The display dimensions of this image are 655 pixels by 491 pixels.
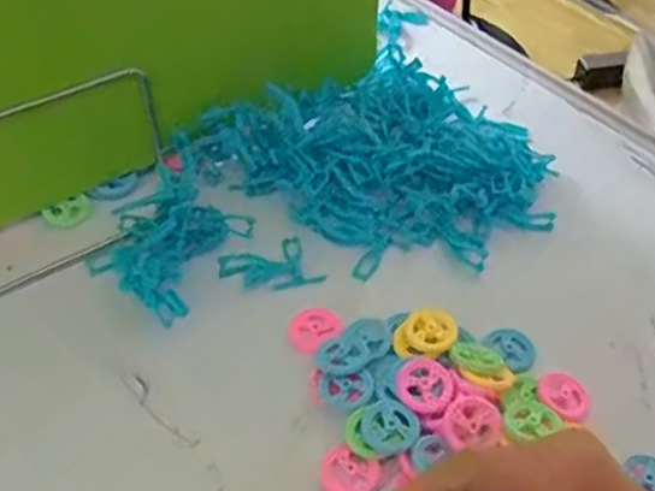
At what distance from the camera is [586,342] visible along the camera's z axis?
0.435 metres

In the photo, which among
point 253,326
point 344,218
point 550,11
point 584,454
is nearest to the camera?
point 584,454

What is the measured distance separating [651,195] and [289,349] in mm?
285

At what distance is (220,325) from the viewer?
0.442 m

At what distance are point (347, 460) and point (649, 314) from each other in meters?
0.210

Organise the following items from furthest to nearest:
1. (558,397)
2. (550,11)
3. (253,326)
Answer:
(550,11) → (253,326) → (558,397)

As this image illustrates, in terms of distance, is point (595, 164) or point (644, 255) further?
point (595, 164)

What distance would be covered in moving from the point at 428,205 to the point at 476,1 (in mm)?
1300

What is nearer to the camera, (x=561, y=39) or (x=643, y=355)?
(x=643, y=355)

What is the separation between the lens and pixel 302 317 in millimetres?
445

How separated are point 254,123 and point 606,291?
0.257 meters

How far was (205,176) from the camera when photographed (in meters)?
0.518

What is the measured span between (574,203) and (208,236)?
246mm

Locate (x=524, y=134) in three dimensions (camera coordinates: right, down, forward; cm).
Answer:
(15.2, -8.6, 57.2)

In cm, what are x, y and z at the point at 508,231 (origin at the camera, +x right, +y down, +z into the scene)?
(11.9, -0.9, 48.7)

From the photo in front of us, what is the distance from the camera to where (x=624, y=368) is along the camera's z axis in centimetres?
42.1

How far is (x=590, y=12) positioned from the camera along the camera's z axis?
158.4cm

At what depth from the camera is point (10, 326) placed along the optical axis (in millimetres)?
461

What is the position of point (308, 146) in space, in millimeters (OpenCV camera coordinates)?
(-13, -68, 517)

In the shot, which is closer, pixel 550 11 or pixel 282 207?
pixel 282 207

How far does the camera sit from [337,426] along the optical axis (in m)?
0.392

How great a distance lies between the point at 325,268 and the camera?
0.479 metres

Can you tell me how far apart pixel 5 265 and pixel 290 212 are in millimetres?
179
